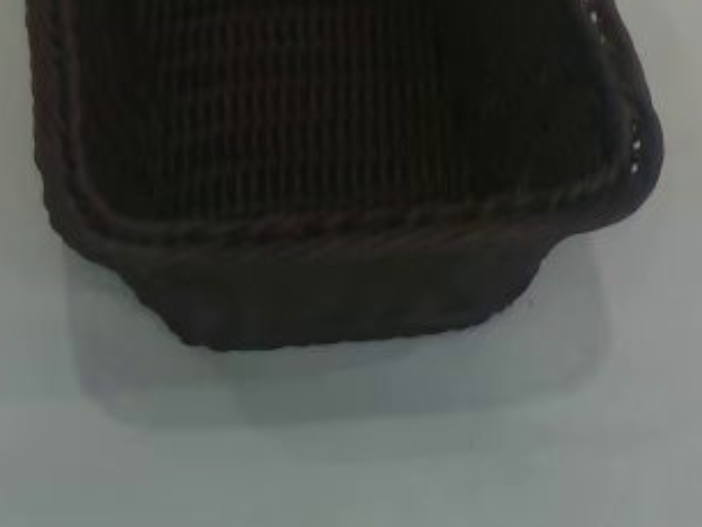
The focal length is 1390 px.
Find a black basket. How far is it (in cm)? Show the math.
Pixel: (342, 278)
Endpoints: (33, 124), (659, 124)
Apparent size = 659 - 33 = 626 px
Physical size ≈ 19.6 cm
Depth = focal length × physical size / apparent size = 1390 × 19.6 / 626 = 43.5 cm
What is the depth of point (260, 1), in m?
0.605
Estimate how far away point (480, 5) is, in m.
0.547
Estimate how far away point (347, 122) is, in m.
0.572
